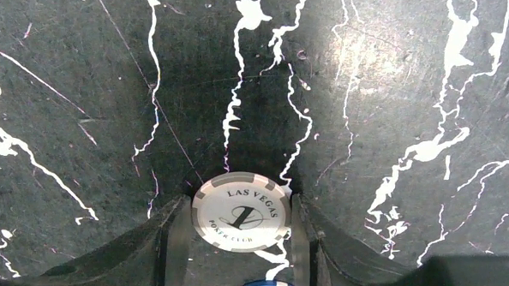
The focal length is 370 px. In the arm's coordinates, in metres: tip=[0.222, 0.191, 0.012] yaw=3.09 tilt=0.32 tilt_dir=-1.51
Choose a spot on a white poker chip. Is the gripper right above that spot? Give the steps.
White poker chip: pixel (240, 205)
Spot straight below the gripper: (240, 202)
Gap right in the image ~ 0.000 m
Gap up in the image ~ 0.002 m
Image right, in the arm's axes = (cos(yaw), sin(yaw)) = (cos(3.09), sin(3.09)) = (-0.999, 0.052)
Image up, in the arm's axes = (-sin(yaw), cos(yaw)) = (-0.052, -0.999)
Move = gap right * image right + gap up * image up = 0.000 * (-0.999, 0.052) + 0.002 * (-0.052, -0.999) = (0.000, -0.002) m
New position = tip + move = (0.222, 0.191) + (0.000, -0.002) = (0.222, 0.189) m
Length of the move = sqrt(0.000**2 + (-0.002)**2) = 0.002 m
Lined up (within 0.02 m)? 0.002 < 0.02, so yes
